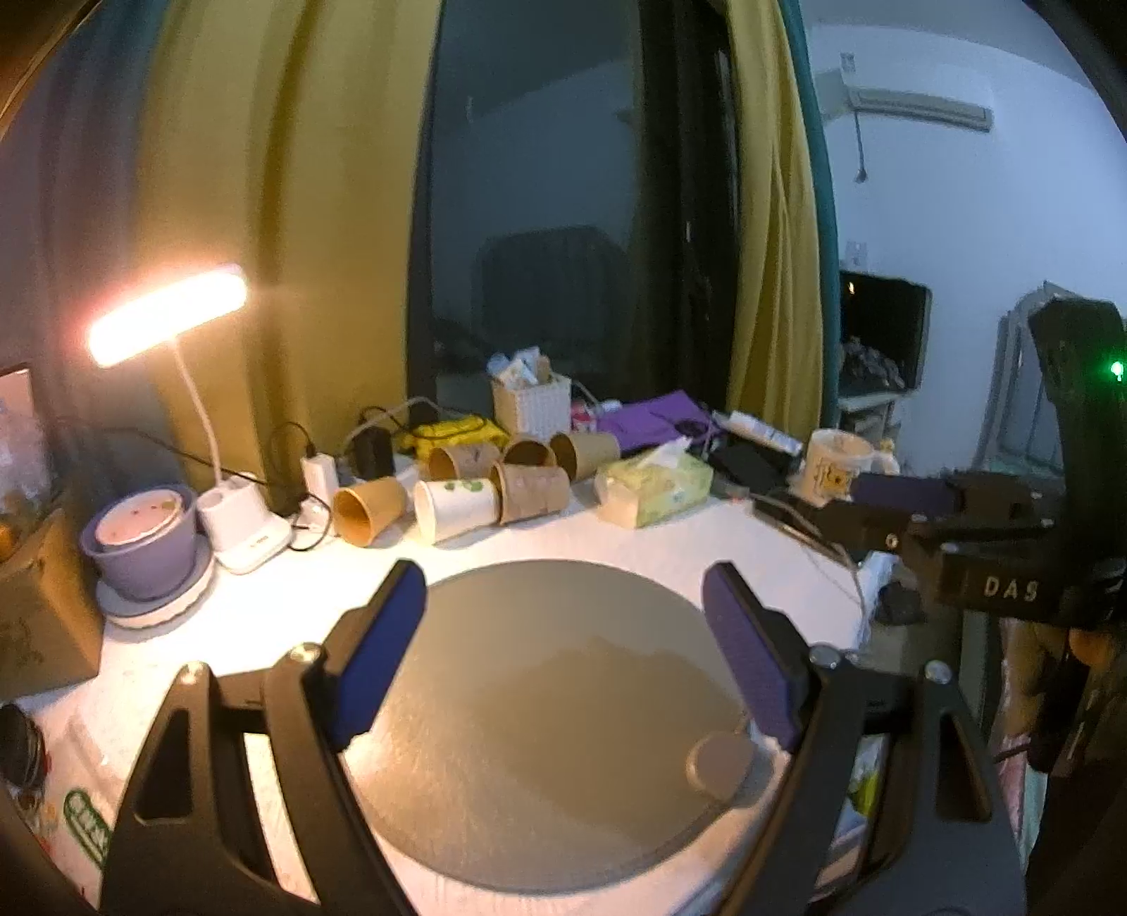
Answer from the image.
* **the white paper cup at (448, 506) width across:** 6 cm
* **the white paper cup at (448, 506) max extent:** 10 cm
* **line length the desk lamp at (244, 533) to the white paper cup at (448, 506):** 26 cm
